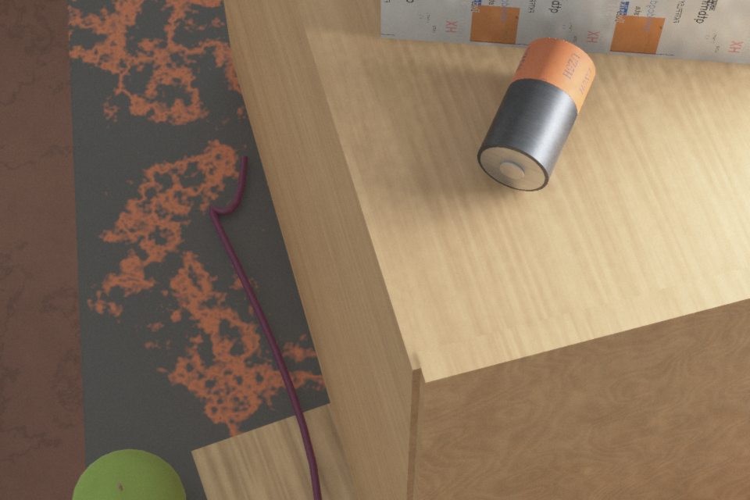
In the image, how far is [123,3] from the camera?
1.308 meters

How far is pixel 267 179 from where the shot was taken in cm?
121.1

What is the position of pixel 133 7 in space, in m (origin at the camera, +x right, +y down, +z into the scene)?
(-0.207, -0.209, 1.306)

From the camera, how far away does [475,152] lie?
2.227 ft

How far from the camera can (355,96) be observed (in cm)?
69.3

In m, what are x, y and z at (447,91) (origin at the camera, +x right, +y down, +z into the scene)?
(0.033, -0.072, 0.694)

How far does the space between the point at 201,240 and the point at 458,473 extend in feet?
1.658

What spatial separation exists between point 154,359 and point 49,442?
899 mm

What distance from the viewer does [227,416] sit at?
3.704 feet

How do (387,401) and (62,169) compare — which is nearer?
(387,401)

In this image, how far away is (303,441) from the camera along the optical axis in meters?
1.114

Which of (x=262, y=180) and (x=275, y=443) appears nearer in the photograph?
(x=275, y=443)

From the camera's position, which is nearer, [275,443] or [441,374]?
[441,374]

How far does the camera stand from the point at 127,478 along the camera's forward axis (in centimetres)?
103.1

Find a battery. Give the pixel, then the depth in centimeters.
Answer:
[537,114], 64.9 centimeters

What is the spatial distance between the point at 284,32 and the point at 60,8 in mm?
1602

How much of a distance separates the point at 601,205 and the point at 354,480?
0.476 metres

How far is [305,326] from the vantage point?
1.163 metres
